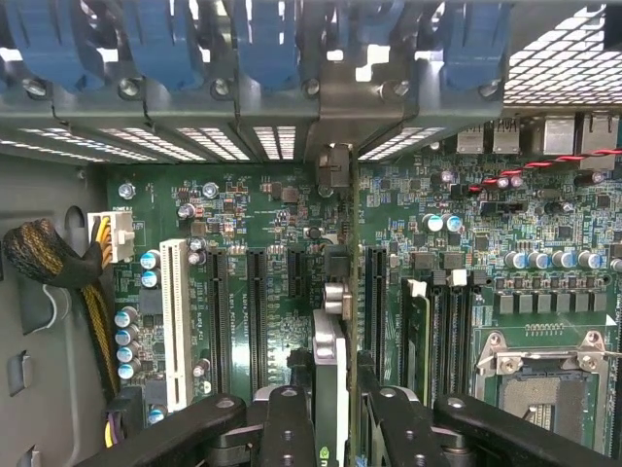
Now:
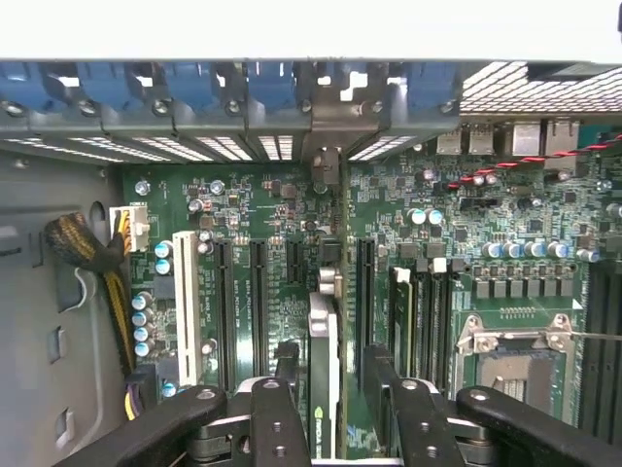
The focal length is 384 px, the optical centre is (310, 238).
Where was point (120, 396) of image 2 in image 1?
[101, 425]
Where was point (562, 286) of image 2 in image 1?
[595, 300]
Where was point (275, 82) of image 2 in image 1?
[273, 52]
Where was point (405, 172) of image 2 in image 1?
[420, 174]
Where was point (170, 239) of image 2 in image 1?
[157, 249]
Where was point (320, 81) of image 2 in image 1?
[330, 55]
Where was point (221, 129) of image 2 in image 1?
[205, 117]
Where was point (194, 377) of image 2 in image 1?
[184, 402]
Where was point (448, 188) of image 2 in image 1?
[468, 191]
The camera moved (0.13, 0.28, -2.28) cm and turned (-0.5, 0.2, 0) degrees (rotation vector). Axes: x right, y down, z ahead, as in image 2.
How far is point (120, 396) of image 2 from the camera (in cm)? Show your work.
Match in image 1: (101, 425)
Lens distortion: small
Without the rotation = (101, 425) rotated by (0.5, -0.2, 0) degrees = (100, 421)
Parallax in y = 421 - 396 = 25 px
Pixels from centre = 421 - 238 = 183 px
Depth = (focal length * move down - pixels from centre * move ahead) / parallax = (384 * 0.28 - 183 * (-2.28)) / 25 = (107.52 - (-417.24)) / 25 = 524.76 / 25 = 21.0 cm
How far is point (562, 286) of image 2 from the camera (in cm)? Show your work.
Match in image 1: (595, 300)
Lens distortion: small
Without the rotation = (595, 300) rotated by (0.5, -0.2, 0) degrees = (593, 296)
Parallax in x = 593 - 562 = 31 px
Pixels from centre = 593 - 310 = 283 px
Depth = (focal length * move right - pixels from centre * move ahead) / parallax = (384 * 0.13 - 283 * (-2.28)) / 31 = (49.92 - (-645.24)) / 31 = 695.16 / 31 = 22.4 cm
